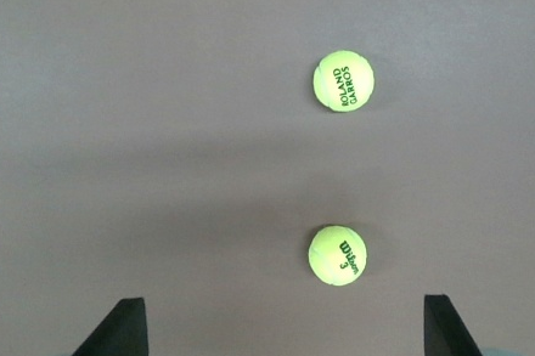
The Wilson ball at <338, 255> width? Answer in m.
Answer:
0.066
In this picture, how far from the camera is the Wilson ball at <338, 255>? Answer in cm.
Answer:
52.3
